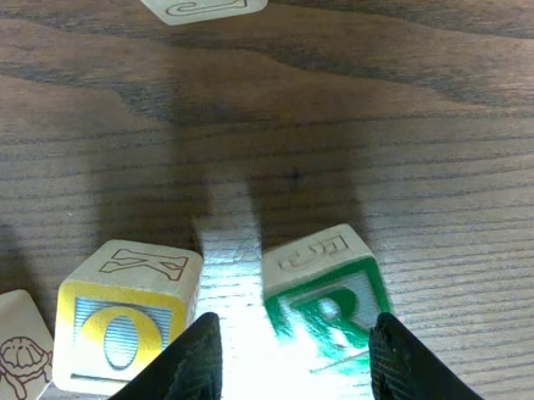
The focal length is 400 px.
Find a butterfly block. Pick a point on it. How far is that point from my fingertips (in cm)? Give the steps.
Where the fingertips would meet: pixel (289, 336), depth ≈ 9.5 cm
Butterfly block: pixel (327, 300), depth ≈ 9.7 cm
Forward = object depth - fingertip depth = 9.7 - 9.5 = 0.2 cm
Right of the fingertips ≈ 0.9 cm
Down from the fingertips ≈ -0.8 cm
Straight-line distance = sqrt(forward^2 + right^2 + down^2) = sqrt(0.2^2 + 0.9^2 + (-0.8)^2) = 1.2 cm
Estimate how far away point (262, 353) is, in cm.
13.4
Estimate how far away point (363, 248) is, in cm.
10.4
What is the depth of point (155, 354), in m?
0.10
